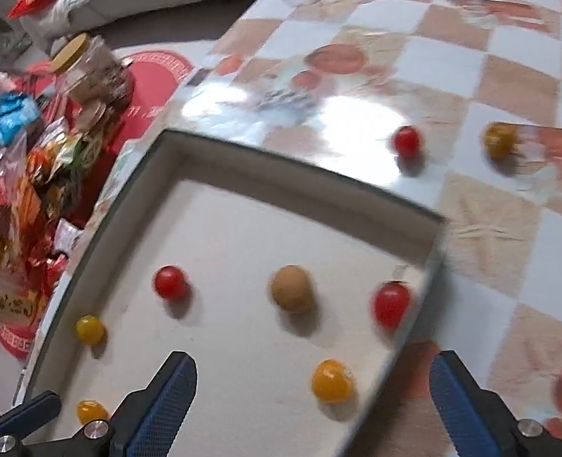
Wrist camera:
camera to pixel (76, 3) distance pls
From where the picture was taken, pixel (76, 3) is about 146 centimetres away.
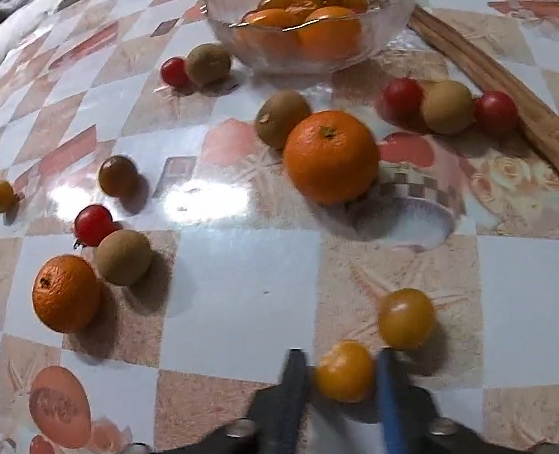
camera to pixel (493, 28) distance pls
From where the picture was taken, pixel (493, 28) is about 19 centimetres away.
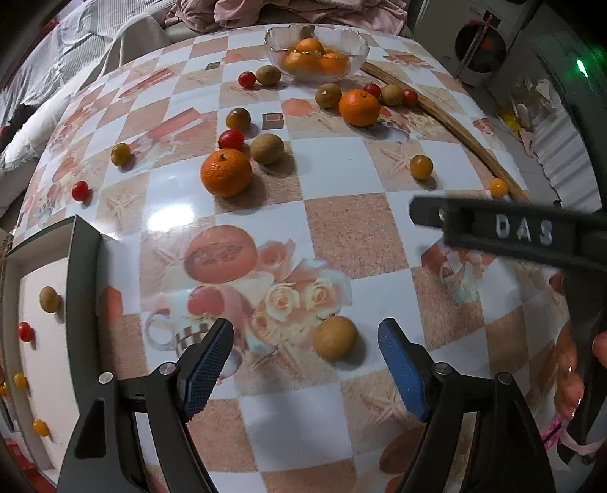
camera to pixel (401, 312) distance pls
From where the picture was taken, pixel (401, 312) is about 15 centimetres away.
